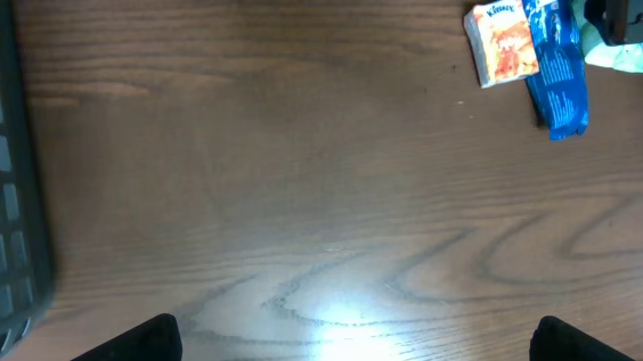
The gripper must shift which way to line up with the blue packet @ (x=558, y=85), left or right?
Right
Along the gripper's forward direction, how far do the fingertips have left to the blue packet @ (x=558, y=85)? (Unit: mm) No need to be exact.
Approx. 310 mm
